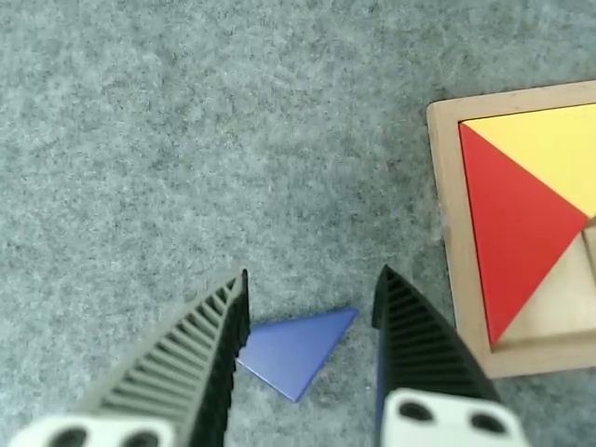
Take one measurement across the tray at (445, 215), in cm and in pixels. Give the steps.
True size ≈ 12.3 cm
Opposite edges: (510, 92), (546, 372)
Size in the image = √((546 − 510)² + (372 − 92)²) = 282 px
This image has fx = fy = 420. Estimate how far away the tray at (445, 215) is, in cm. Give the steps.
Distance = focal length × true size / size in the image = 420 × 12.3 / 282 = 18.3 cm
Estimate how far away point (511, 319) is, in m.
0.181
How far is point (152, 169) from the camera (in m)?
0.197
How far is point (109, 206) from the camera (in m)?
0.197
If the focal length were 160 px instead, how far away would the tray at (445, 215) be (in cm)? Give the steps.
Distance = focal length × true size / size in the image = 160 × 12.3 / 282 = 7.0 cm
